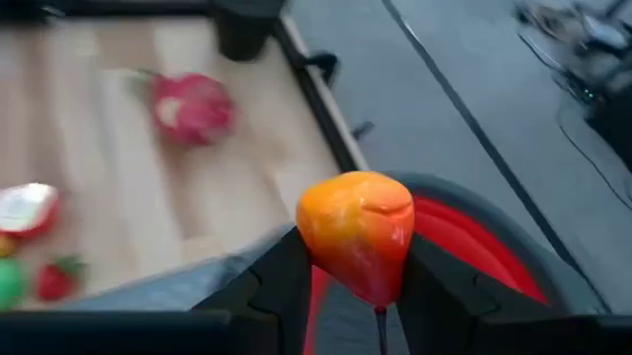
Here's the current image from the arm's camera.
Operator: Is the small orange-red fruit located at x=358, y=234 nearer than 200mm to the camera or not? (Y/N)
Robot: Y
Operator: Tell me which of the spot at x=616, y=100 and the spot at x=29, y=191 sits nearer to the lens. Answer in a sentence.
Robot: Of the spot at x=616, y=100 and the spot at x=29, y=191, nearest the camera position is the spot at x=29, y=191.
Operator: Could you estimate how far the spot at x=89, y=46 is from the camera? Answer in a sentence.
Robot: Judging by eye, the spot at x=89, y=46 is 503mm from the camera.
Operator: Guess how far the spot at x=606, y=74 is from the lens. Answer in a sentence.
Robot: Measured from the camera, the spot at x=606, y=74 is 2301mm away.
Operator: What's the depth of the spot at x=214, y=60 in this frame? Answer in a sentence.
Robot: The depth at the spot at x=214, y=60 is 554mm.
